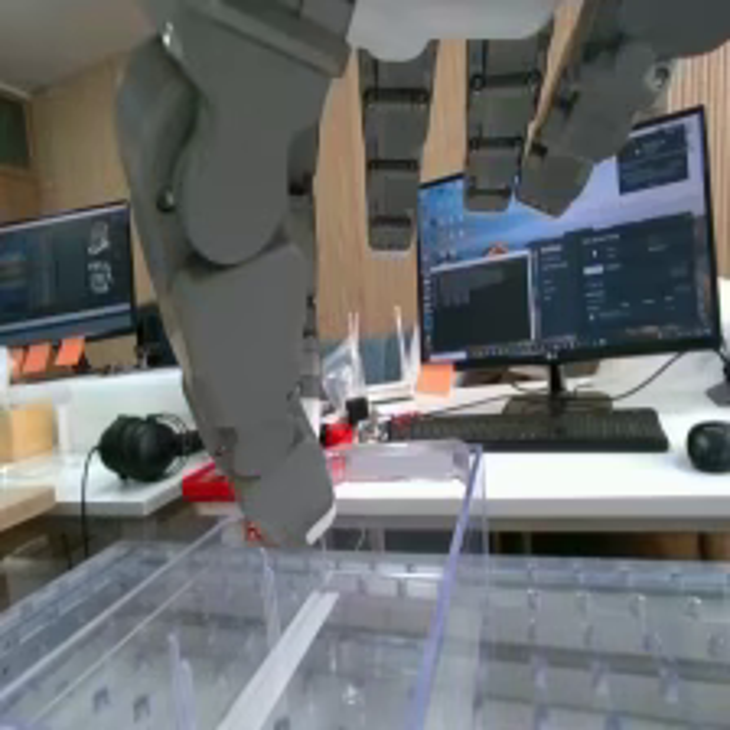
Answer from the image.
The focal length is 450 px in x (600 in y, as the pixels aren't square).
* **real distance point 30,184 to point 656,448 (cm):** 458
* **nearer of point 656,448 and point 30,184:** point 656,448
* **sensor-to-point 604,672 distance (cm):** 19
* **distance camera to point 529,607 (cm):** 24
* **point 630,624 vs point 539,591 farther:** point 539,591
